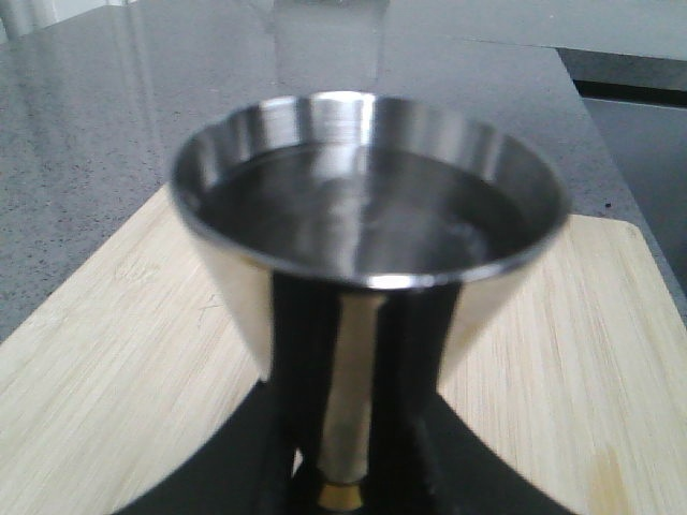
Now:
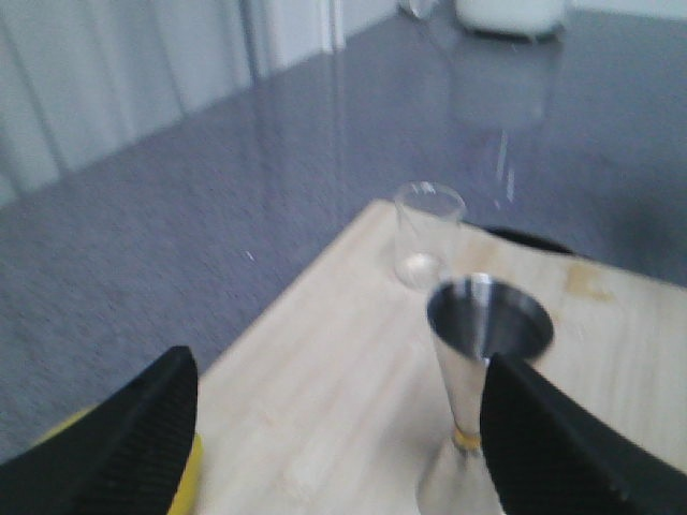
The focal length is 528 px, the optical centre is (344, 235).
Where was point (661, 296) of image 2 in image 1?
[581, 234]
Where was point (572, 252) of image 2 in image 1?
hidden
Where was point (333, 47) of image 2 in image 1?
[123, 1]
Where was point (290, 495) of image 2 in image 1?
out of view
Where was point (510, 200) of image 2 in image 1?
hidden
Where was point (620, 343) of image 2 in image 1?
[558, 304]
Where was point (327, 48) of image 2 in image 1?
[116, 2]
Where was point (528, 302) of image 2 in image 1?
moved
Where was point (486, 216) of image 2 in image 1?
hidden
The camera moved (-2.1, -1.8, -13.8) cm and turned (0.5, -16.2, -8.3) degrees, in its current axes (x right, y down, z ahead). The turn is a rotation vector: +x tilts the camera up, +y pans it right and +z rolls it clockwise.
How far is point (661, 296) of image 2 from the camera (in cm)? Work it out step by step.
Same point in image 1: (581, 234)
Lens distortion: small
With the camera's turn undone = (581, 234) rotated by (-0.5, 16.2, 8.3) degrees = (789, 292)
Parallax in x = 789 − 661 = 128 px
Pixels from centre = 789 − 344 = 445 px
Depth = (focal length × move right − pixels from centre × move ahead) / parallax = (528 × (-2.1) − 445 × (-13.8)) / 128 = (-1108.8 − (-6141)) / 128 = 5032.2 / 128 = 39.3 cm
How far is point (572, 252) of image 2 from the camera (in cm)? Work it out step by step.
Same point in image 1: hidden, so can't triangulate
Depth ≈ 46.0 cm
